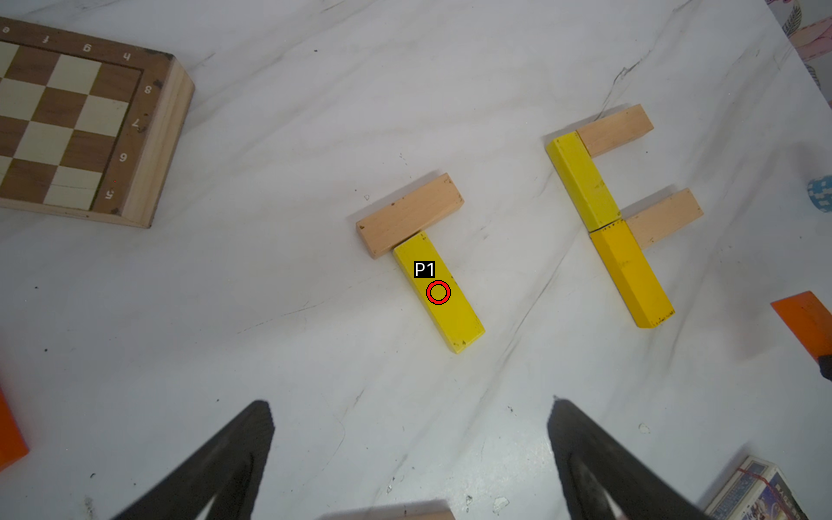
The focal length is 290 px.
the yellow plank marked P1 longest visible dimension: 0.089 m
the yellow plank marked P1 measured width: 0.030 m
